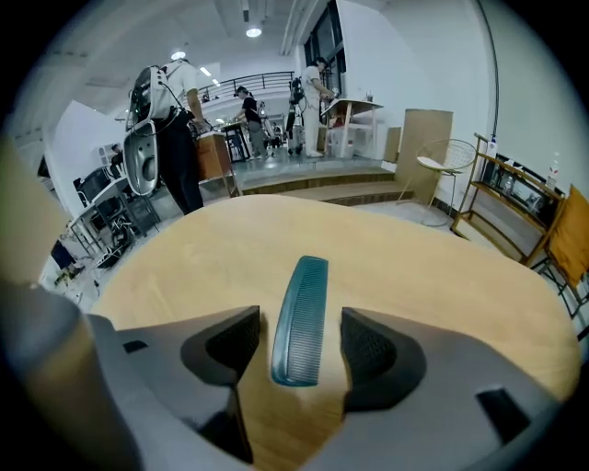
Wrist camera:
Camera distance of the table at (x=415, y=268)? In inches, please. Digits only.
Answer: 5.2
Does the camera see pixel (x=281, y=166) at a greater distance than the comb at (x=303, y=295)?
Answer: yes
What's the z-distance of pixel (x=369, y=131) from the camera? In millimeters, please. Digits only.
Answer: 1511
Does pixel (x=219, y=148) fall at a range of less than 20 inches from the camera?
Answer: no
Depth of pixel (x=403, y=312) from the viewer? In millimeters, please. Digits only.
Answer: 108
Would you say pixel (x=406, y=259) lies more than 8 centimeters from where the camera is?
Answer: yes
